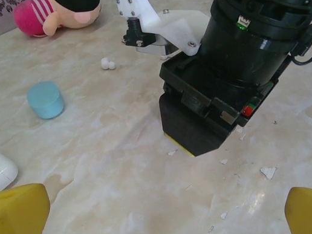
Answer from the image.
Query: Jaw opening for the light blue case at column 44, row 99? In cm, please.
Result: Something like 3.9 centimetres.
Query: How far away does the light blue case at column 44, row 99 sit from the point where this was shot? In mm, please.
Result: That's 303 millimetres.
